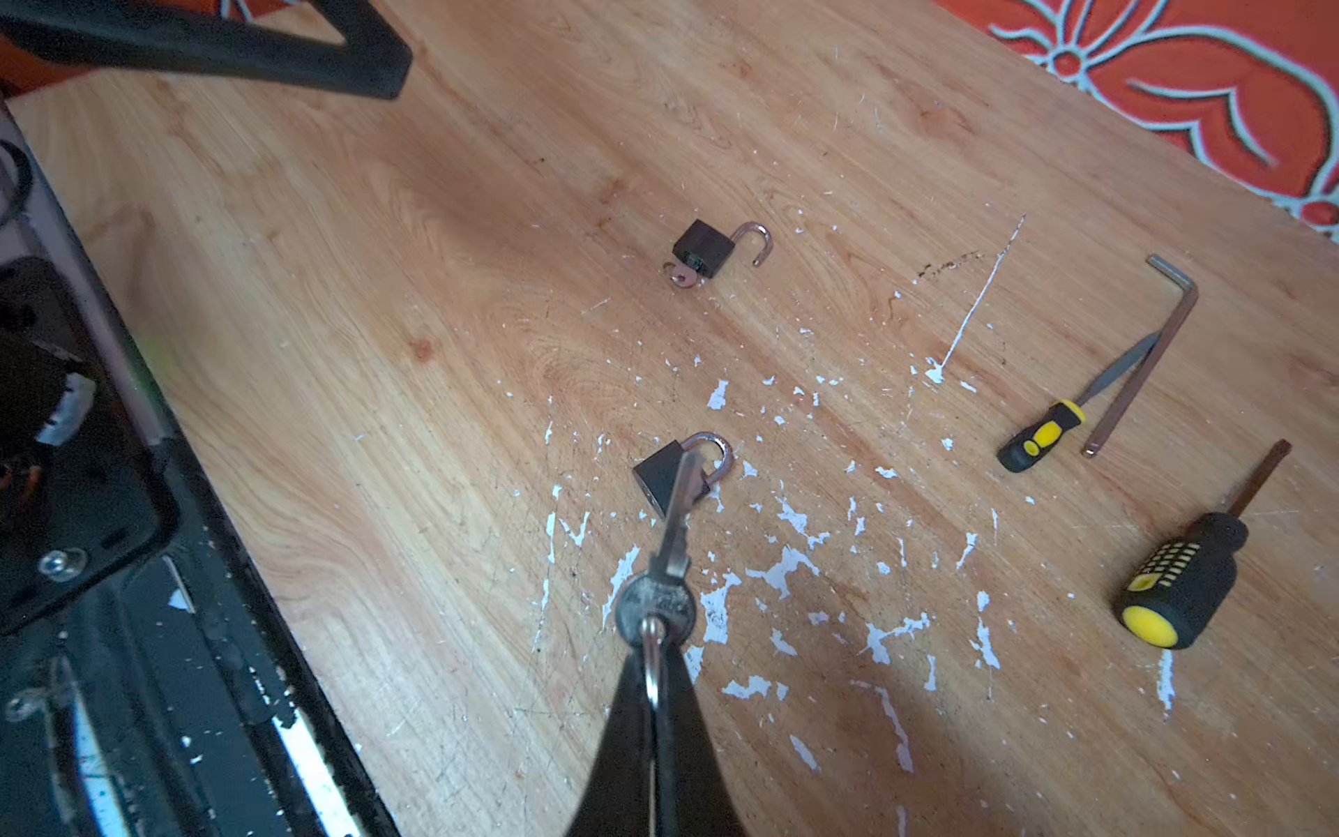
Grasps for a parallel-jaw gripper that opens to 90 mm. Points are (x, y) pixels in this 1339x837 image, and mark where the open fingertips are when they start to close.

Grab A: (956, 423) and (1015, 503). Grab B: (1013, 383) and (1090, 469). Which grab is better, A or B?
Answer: B

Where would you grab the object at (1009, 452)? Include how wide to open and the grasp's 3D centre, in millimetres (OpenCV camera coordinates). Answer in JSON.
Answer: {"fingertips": [[1027, 400], [1077, 451]], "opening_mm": 37, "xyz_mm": [240, 11, 283]}

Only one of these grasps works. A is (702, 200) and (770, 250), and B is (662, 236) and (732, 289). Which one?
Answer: B

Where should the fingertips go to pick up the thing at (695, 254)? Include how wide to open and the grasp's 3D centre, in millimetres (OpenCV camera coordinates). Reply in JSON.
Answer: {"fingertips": [[663, 241], [731, 284]], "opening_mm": 55, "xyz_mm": [29, -89, 315]}

